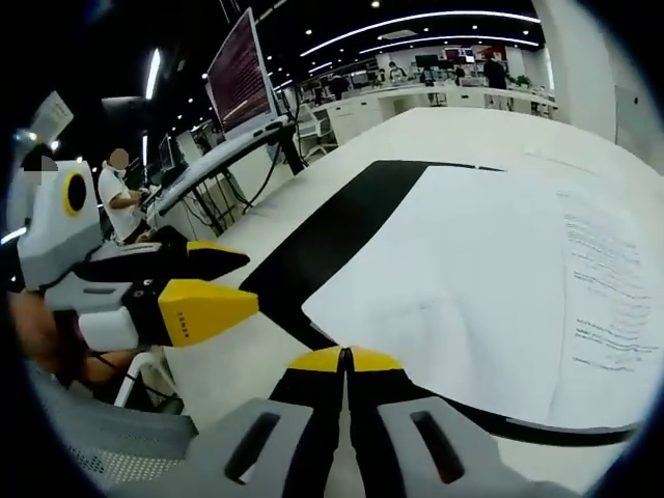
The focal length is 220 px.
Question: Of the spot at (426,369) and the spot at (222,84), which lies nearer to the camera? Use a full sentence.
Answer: Between the spot at (426,369) and the spot at (222,84), the one more in the foreground is the spot at (426,369).

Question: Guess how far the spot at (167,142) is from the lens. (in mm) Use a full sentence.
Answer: The estimated depth of the spot at (167,142) from the camera is 796 millimeters.

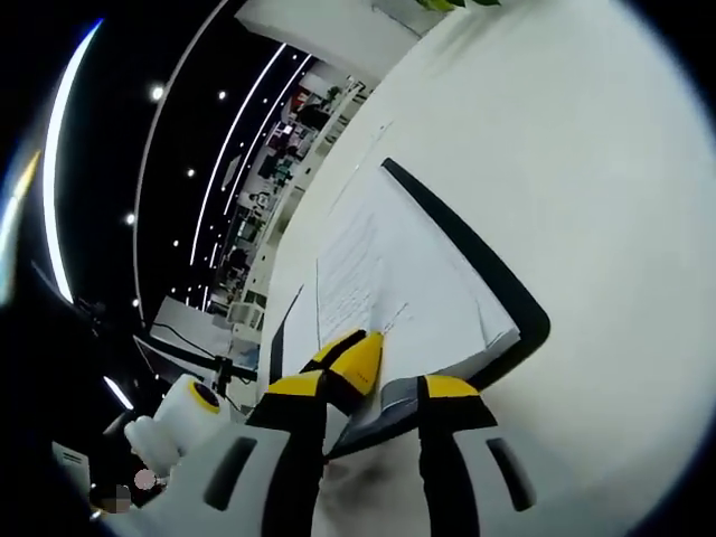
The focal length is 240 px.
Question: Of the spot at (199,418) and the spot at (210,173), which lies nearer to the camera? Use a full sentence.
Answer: Between the spot at (199,418) and the spot at (210,173), the one more in the foreground is the spot at (199,418).

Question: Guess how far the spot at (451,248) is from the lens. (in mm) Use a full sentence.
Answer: The estimated depth of the spot at (451,248) from the camera is 144 millimeters.

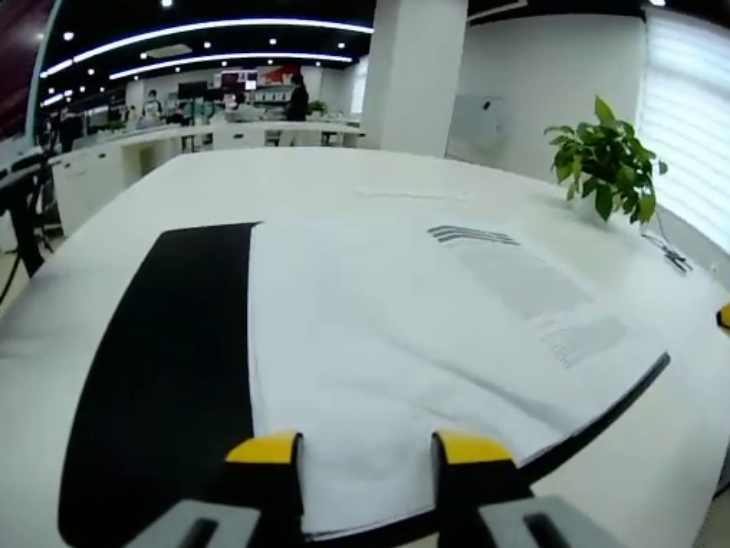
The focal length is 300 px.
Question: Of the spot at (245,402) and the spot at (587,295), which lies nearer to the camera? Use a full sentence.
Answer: Between the spot at (245,402) and the spot at (587,295), the one more in the foreground is the spot at (245,402).

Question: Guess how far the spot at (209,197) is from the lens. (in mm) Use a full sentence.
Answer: The estimated depth of the spot at (209,197) from the camera is 399 millimeters.

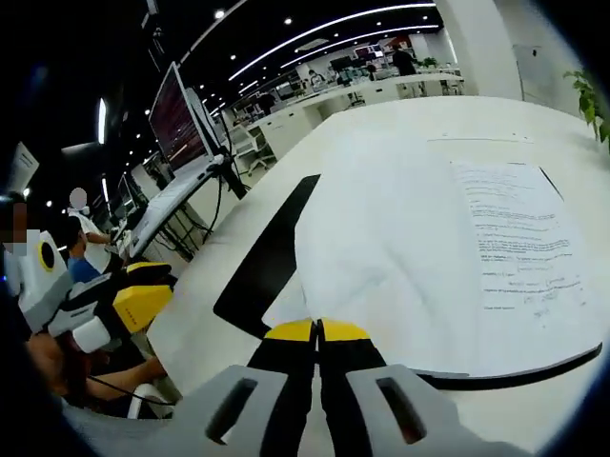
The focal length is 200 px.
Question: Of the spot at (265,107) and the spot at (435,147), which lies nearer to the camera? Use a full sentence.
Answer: Between the spot at (265,107) and the spot at (435,147), the one more in the foreground is the spot at (435,147).

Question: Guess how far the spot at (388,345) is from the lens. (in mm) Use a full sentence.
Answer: The estimated depth of the spot at (388,345) from the camera is 127 millimeters.

